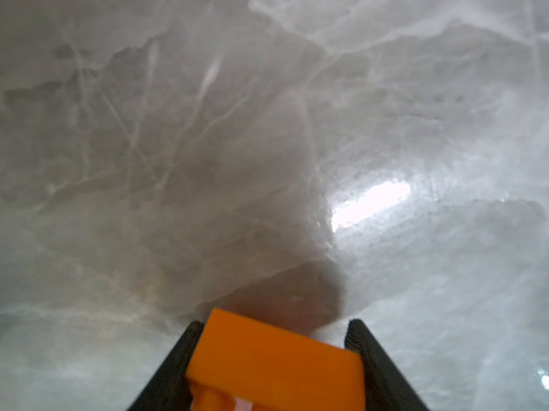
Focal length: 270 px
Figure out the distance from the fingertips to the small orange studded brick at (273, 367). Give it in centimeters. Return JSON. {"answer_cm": 2.6}
